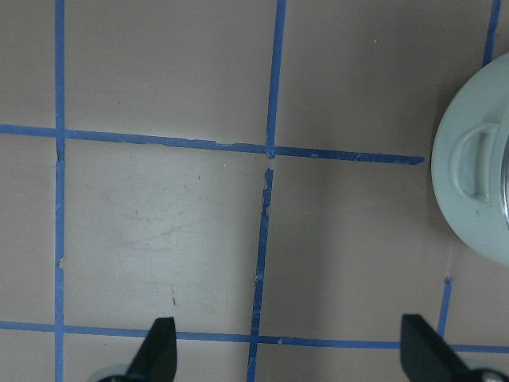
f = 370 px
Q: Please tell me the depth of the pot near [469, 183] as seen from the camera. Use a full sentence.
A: The distance from the camera to the pot near [469, 183] is 33.5 centimetres.
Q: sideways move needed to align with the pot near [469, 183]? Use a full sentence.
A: The off-center distance of the pot near [469, 183] from the gripper centerline is 18.0 centimetres to the right.
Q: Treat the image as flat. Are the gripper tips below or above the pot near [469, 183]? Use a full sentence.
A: In the image, the gripper tips are below the pot near [469, 183].
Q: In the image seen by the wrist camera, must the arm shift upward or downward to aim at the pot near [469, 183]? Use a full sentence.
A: Pointing the TCP at the pot near [469, 183] means moving it in the image up.
